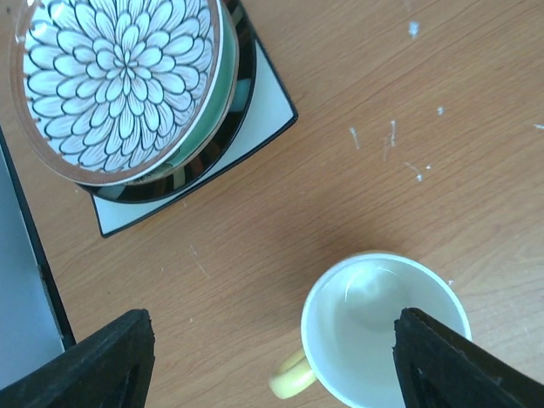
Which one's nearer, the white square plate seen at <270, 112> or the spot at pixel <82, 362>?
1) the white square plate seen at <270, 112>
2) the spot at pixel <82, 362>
2
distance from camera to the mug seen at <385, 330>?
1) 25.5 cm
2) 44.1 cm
1
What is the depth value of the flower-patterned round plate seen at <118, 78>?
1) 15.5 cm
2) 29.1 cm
2
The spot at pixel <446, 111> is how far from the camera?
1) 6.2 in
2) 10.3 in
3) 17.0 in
2
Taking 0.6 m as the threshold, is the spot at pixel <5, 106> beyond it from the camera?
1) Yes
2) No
2
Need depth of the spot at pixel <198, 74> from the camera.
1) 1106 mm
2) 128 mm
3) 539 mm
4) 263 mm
4
